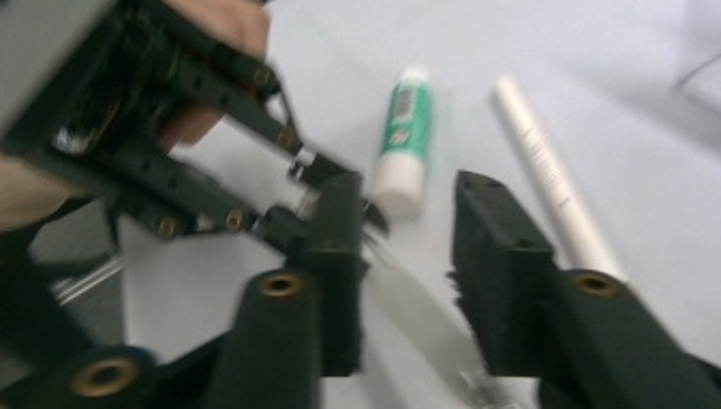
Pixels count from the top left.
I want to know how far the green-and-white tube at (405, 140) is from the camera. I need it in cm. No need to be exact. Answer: About 24 cm
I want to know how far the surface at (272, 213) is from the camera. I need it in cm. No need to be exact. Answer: About 15 cm
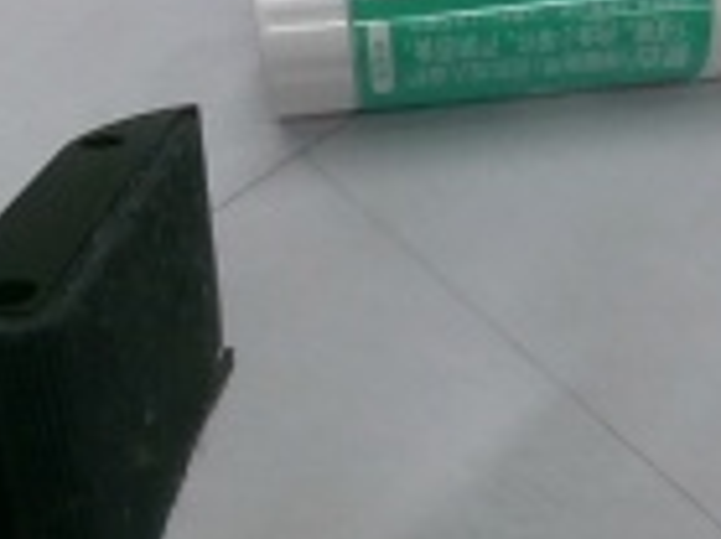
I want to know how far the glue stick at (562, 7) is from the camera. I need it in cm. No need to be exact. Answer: About 17 cm
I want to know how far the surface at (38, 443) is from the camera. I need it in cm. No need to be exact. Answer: About 8 cm
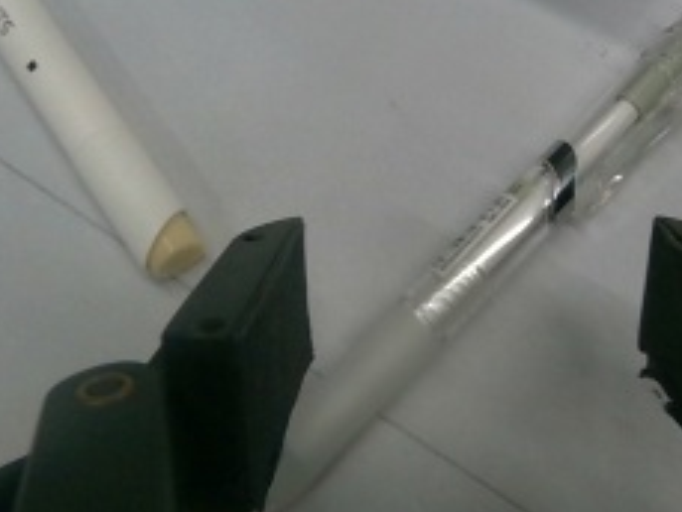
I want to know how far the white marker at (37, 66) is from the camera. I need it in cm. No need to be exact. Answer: About 13 cm
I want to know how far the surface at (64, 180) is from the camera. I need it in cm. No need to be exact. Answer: About 14 cm
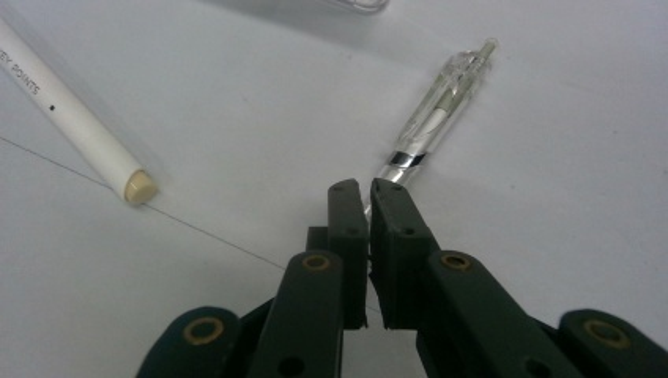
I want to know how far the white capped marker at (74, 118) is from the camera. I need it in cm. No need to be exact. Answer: About 13 cm
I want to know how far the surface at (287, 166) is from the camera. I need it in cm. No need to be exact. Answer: About 13 cm
